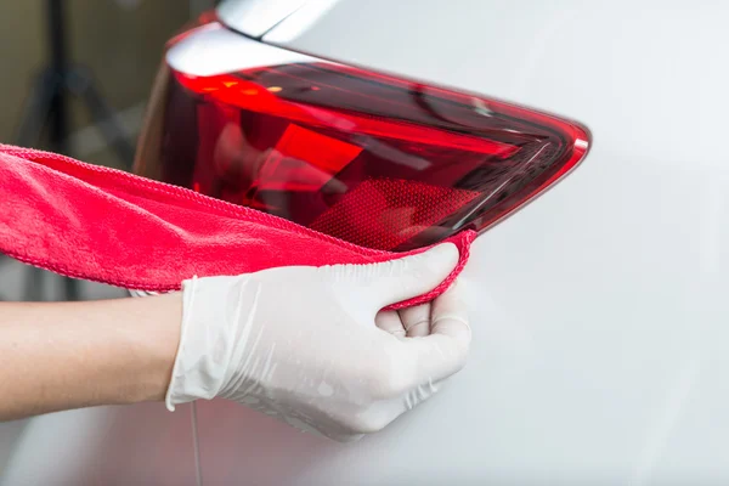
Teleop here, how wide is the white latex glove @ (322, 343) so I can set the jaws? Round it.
0.09 meters
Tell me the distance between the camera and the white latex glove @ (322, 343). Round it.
0.61 meters
